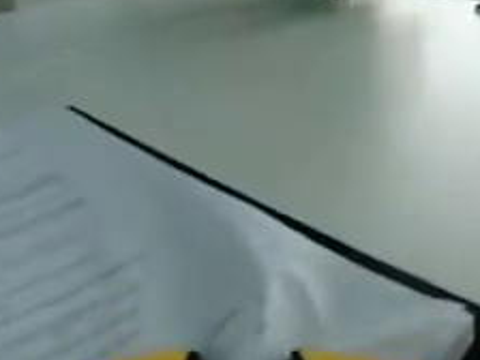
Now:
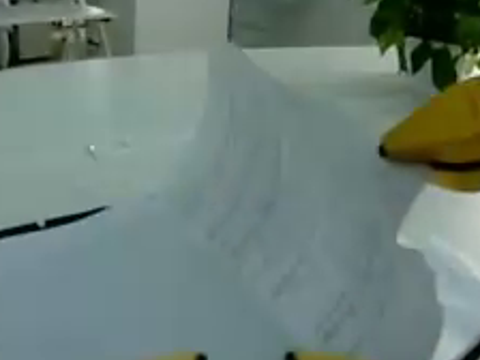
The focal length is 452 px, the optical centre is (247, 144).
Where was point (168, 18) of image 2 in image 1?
out of view
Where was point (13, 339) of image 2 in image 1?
out of view
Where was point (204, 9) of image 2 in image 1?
out of view
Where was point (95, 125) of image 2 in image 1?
out of view
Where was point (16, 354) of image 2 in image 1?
out of view
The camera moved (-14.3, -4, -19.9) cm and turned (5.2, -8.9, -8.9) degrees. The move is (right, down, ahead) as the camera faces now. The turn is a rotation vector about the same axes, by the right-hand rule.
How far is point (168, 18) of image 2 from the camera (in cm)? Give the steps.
Same point in image 1: out of view, so can't triangulate
Depth by eye ≈ 290.9 cm
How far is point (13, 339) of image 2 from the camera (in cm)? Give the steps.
Same point in image 1: out of view, so can't triangulate
Depth by eye ≈ 24.7 cm
